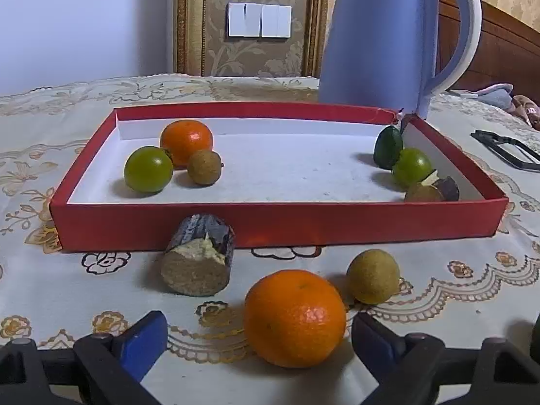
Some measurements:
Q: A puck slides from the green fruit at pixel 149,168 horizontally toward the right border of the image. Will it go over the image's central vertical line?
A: yes
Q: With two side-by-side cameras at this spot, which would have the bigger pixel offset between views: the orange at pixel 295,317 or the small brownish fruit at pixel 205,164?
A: the orange
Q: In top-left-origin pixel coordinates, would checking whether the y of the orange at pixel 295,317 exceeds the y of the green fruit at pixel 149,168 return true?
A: yes
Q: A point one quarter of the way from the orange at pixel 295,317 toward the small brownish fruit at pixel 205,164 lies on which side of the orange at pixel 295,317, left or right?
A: left
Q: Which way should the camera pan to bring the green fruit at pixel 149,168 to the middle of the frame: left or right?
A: left
